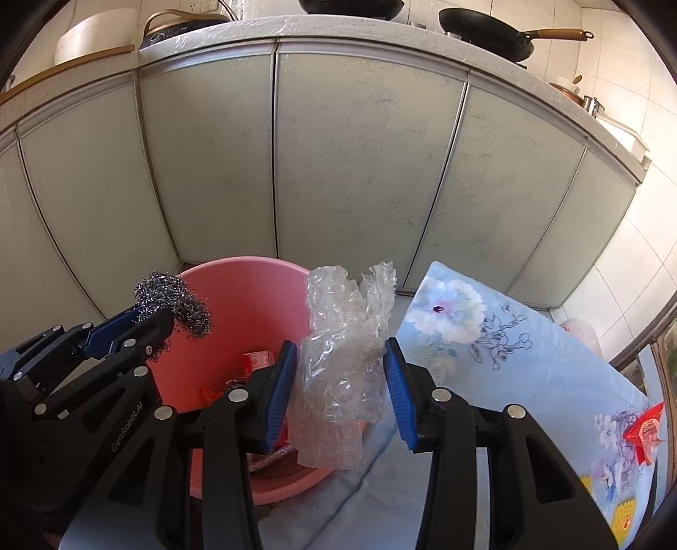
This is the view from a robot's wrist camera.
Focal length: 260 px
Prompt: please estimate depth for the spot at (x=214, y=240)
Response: ~28.8 inches

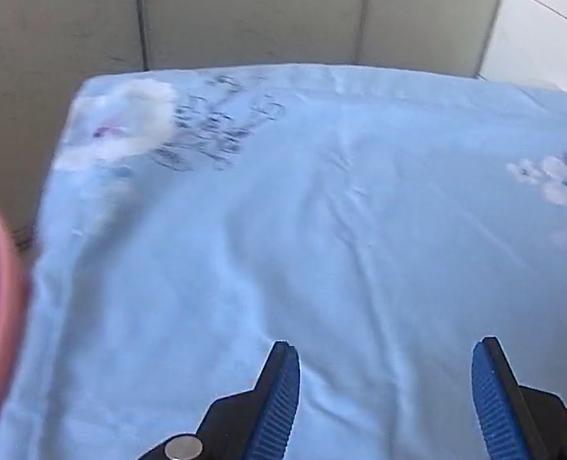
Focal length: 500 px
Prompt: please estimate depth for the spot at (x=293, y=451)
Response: ~7.0 inches

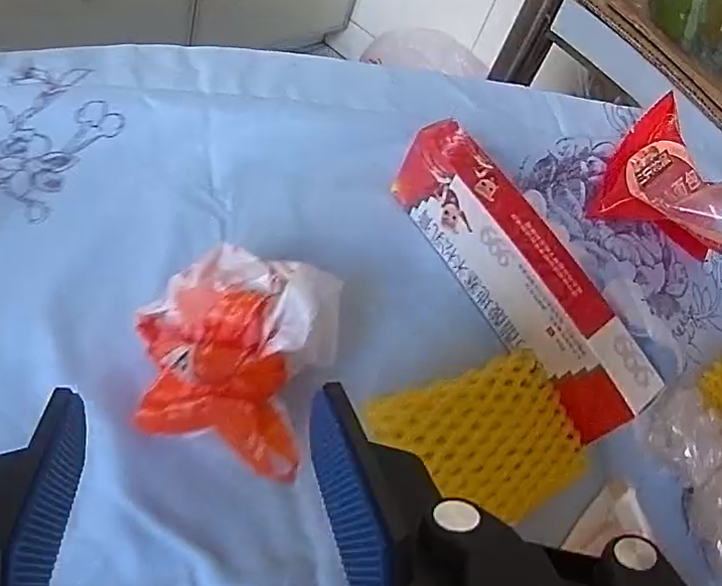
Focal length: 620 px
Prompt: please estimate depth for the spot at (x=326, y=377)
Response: ~8.2 inches

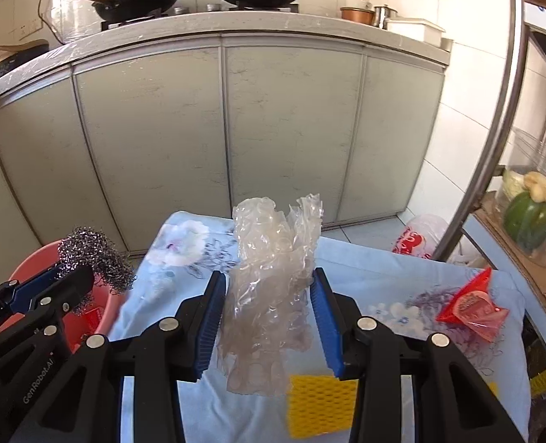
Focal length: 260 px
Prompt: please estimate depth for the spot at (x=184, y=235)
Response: ~12.6 inches

